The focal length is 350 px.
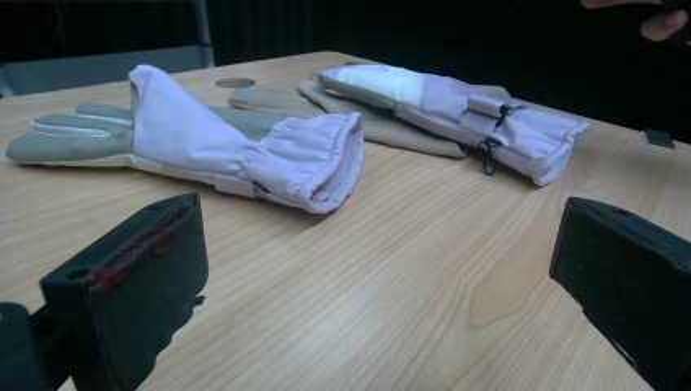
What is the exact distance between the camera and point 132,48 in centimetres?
86.2

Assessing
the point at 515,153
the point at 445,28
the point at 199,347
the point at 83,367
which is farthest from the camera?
the point at 445,28

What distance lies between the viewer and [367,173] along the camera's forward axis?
269 mm

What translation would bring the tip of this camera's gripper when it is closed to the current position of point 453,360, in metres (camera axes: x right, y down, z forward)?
(0.034, 0.060, 0.029)

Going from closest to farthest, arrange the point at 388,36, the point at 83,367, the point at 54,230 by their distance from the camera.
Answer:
1. the point at 83,367
2. the point at 54,230
3. the point at 388,36

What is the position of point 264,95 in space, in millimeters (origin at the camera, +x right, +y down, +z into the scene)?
(-81, -102, 362)

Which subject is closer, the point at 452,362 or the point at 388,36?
the point at 452,362

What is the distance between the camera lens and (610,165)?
30.5cm

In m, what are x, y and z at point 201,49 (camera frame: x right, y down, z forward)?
(-0.379, -0.386, 0.932)

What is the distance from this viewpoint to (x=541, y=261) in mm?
196

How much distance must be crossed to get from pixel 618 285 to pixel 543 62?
0.521 m

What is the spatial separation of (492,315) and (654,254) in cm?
11.2

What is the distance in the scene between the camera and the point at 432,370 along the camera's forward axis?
138mm

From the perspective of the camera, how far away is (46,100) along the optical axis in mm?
359

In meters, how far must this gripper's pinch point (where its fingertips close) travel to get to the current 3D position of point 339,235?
0.095

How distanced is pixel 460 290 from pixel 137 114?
0.231 metres

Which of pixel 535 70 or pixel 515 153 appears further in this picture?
pixel 535 70

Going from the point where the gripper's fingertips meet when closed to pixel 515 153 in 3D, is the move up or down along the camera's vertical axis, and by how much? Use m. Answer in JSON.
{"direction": "up", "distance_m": 0.037}

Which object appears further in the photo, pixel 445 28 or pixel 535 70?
pixel 445 28

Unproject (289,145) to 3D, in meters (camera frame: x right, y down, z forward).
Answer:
(-0.035, -0.032, 0.227)

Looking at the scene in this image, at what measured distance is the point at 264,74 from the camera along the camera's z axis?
49.0 cm

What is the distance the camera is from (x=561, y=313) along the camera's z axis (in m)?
0.166

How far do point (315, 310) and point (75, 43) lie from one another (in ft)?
3.172

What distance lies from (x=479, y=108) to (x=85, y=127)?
29.8 cm

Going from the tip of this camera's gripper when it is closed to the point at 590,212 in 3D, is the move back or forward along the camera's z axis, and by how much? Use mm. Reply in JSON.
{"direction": "back", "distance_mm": 36}

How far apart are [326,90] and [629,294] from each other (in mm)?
324

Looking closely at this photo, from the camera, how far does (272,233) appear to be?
202 millimetres
